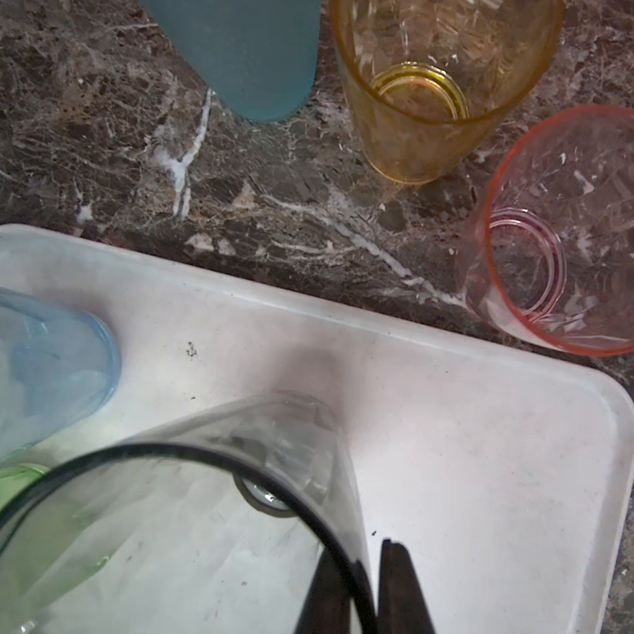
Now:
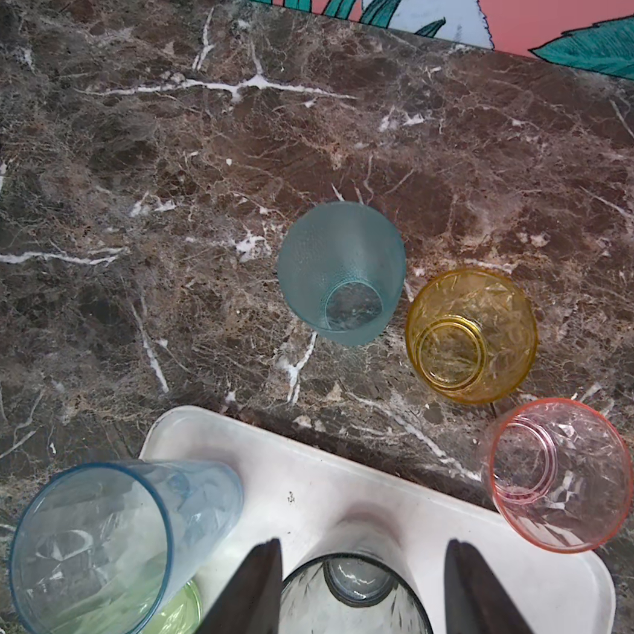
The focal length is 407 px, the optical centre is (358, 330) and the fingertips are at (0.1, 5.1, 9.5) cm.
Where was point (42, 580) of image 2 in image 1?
out of view
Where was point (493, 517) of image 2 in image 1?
[479, 348]
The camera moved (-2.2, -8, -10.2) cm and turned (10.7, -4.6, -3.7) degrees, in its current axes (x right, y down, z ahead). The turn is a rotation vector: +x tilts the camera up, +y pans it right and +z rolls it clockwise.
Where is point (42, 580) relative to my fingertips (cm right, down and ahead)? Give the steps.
Same point in image 1: out of view, so can't triangulate
Estimated depth ≈ 20.2 cm
Right of the camera ≈ -15.8 cm
Down from the camera ≈ 11.6 cm
Offset = (right, down, depth) - fingertips = (-15.8, 11.6, 20.2) - (0.1, 5.1, 9.5) = (-15.9, 6.5, 10.7) cm
Between the fingers? no
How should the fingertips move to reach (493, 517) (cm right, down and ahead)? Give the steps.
Same point in image 1: (479, 348)
Lens distortion: small, but non-square pixels can throw off triangulation
Estimated depth ≈ 31.9 cm
Right of the camera ≈ 10.5 cm
Down from the camera ≈ 13.6 cm
Offset = (right, down, depth) - fingertips = (10.5, 13.6, 31.9) - (0.1, 5.1, 9.5) = (10.4, 8.5, 22.4) cm
Between the fingers? no
